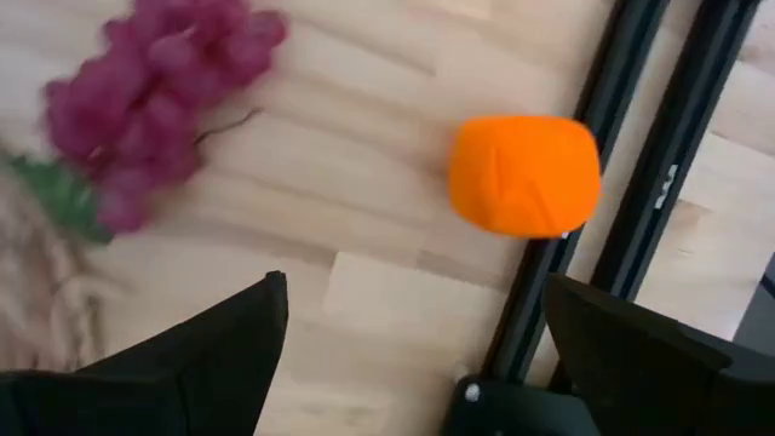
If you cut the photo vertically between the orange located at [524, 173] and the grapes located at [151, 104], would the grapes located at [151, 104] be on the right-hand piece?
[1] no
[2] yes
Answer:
1
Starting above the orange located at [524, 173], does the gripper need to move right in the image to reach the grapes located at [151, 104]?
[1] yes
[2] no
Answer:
2
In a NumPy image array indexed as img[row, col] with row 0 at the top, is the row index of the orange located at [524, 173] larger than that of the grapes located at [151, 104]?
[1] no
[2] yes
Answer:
2
